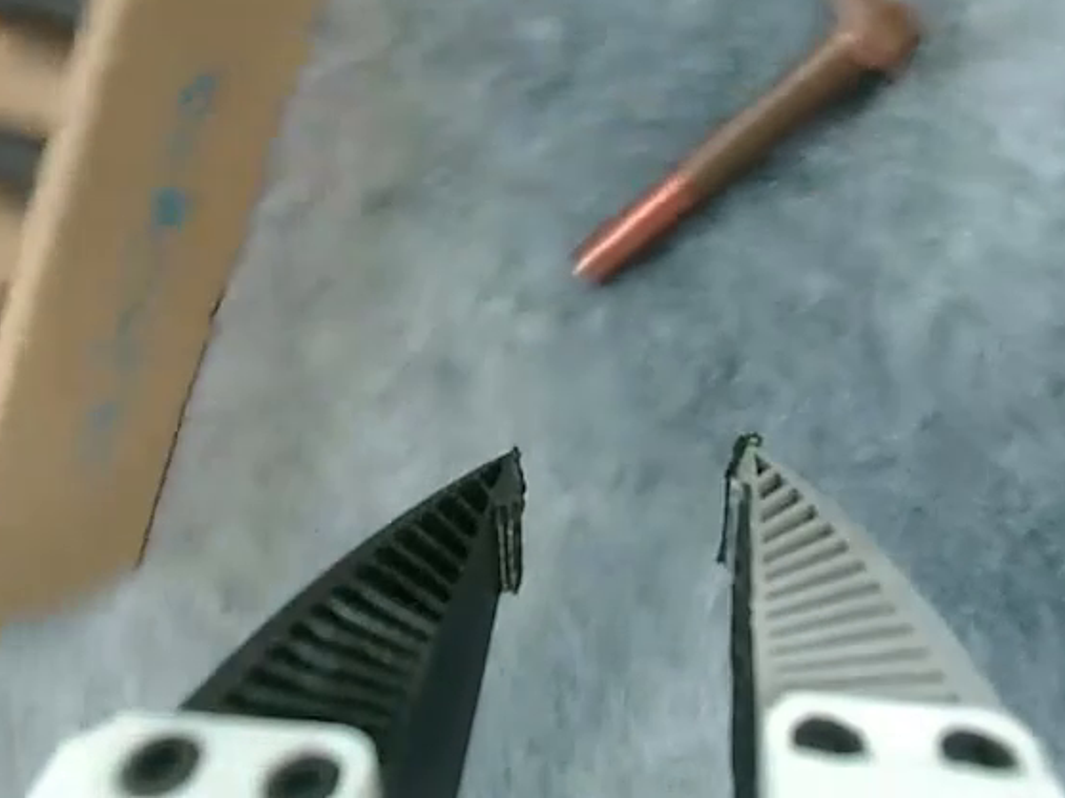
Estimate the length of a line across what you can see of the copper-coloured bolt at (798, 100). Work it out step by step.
Real span ≈ 6.8 cm
Opposite edges: (630, 262), (901, 2)
Span in the image = √((901 - 630)² + (262 - 2)²) = 376 px
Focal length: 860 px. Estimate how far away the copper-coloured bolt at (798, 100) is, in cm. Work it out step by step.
Distance = focal length × real span / span in the image = 860 × 6.8 / 376 = 15.6 cm
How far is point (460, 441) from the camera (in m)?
0.19
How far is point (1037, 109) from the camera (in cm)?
15.4
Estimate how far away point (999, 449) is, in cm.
16.0
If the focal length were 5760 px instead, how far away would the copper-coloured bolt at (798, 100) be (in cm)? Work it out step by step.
Distance = focal length × real span / span in the image = 5760 × 6.8 / 376 = 104.2 cm
